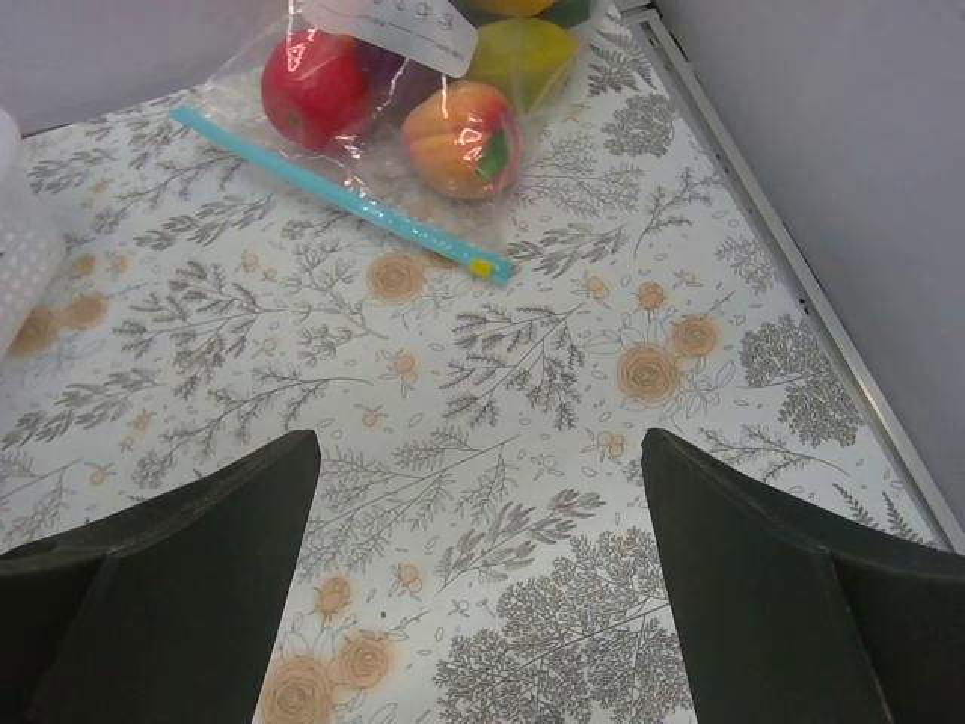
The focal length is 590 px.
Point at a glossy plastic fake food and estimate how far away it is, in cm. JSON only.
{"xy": [312, 83], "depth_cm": 38.5}
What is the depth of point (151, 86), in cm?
48.6
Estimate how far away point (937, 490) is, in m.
0.356
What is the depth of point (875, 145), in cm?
34.7
